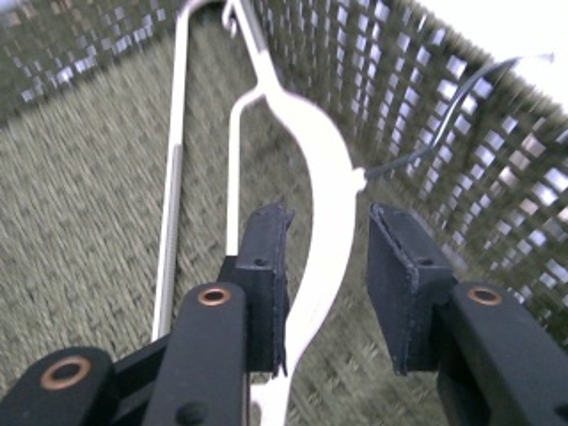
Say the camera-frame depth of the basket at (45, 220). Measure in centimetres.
24.7
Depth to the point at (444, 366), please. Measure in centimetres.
7.3
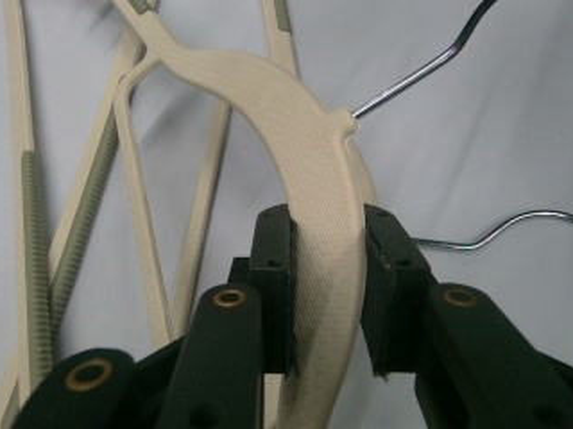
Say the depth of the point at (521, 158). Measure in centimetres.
14.3
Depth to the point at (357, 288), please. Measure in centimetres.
8.3
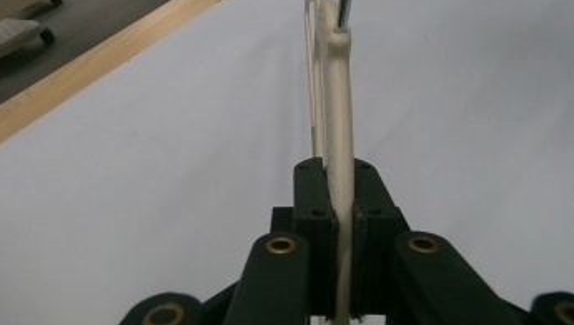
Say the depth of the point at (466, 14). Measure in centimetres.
32.0
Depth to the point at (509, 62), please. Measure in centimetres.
27.8
